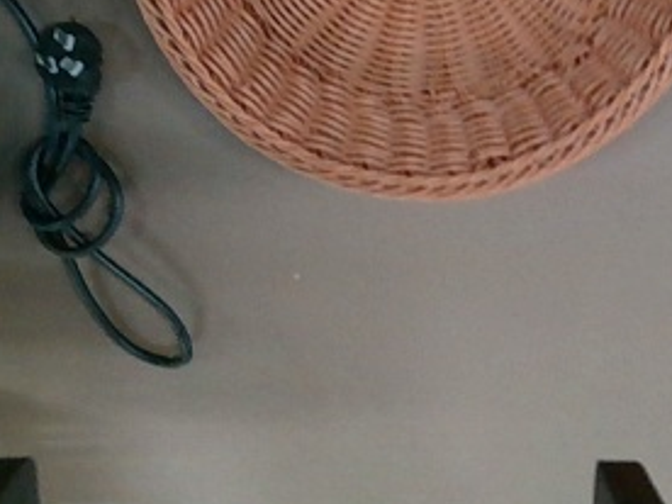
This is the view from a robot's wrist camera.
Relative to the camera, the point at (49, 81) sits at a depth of 20.4 inches.
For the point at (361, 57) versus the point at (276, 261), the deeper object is the point at (276, 261).
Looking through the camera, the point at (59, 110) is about 21.0 inches away.
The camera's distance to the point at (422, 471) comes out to 25.5 inches.
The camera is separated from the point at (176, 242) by 23.1 inches.
